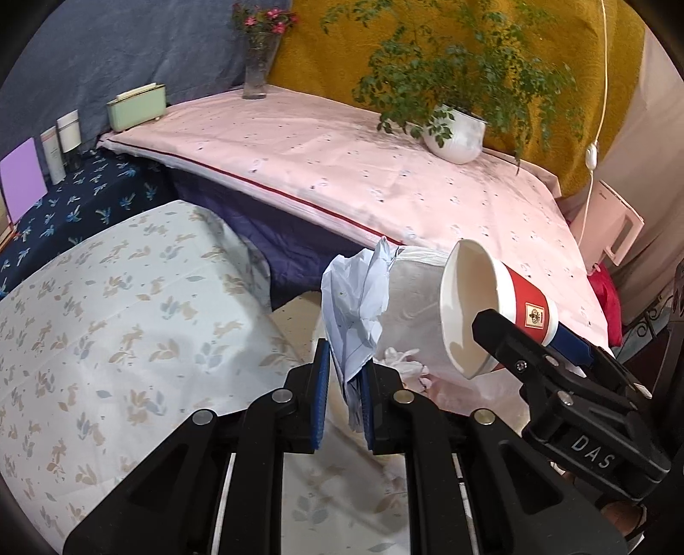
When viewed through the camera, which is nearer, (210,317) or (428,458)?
(428,458)

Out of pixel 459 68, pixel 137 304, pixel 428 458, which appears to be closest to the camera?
pixel 428 458

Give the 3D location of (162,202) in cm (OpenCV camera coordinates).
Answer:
(-51.2, -21.3, 59.6)

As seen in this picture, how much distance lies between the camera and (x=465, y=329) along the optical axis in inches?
5.59

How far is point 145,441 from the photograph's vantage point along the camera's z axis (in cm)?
13.5

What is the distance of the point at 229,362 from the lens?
0.667ft

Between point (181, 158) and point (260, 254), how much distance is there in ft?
0.904

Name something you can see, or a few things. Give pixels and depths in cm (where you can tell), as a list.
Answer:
- potted plant (455, 135): 50.6 cm
- flower vase (259, 68): 71.7 cm
- pink-covered table (342, 162): 43.5 cm
- floral cloth (107, 308)
- green box (137, 107)
- bin (411, 295): 35.2 cm

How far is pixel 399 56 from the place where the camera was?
435 mm

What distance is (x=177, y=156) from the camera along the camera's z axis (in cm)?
38.7

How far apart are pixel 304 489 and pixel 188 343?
16.0cm

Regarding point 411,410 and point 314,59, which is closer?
point 411,410

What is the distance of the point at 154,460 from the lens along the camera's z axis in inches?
1.58

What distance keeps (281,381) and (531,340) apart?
18.3cm

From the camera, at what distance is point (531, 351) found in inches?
3.36

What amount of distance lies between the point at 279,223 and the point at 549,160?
851 mm

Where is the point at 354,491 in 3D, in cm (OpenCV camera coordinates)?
(0.8, 15.9, 14.7)

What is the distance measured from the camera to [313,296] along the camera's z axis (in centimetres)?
57.4
